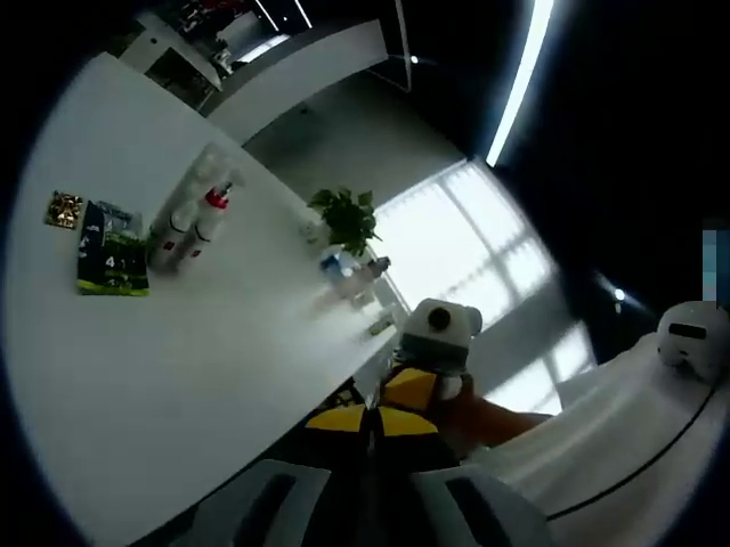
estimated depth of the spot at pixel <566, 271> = 2.11 m
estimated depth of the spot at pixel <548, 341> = 2.11 m
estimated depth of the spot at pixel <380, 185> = 2.45 m
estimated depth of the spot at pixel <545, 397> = 2.05 m
